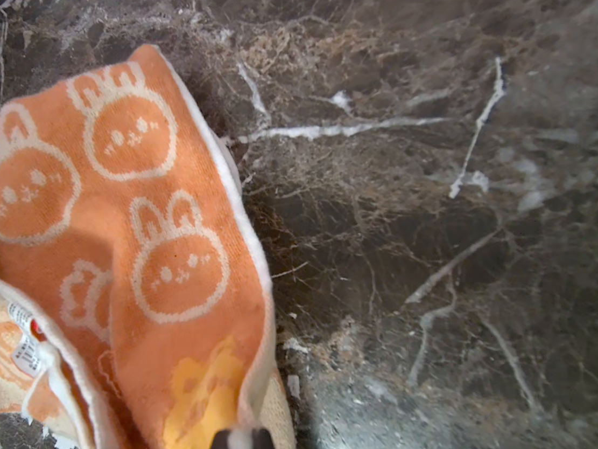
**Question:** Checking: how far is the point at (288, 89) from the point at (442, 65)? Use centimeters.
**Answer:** 7.1 cm

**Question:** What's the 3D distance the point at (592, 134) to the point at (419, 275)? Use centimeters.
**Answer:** 7.8 cm

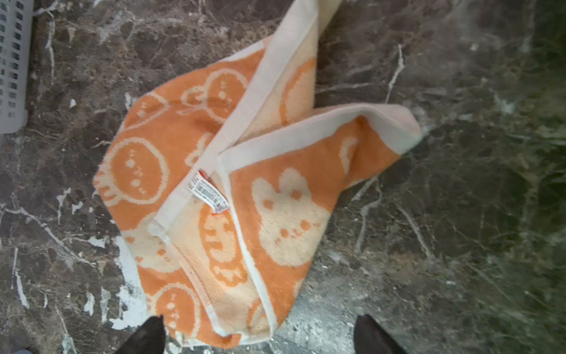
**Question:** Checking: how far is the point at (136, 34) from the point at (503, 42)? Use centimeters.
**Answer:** 29.2 cm

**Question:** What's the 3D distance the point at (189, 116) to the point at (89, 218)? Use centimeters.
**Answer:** 18.0 cm

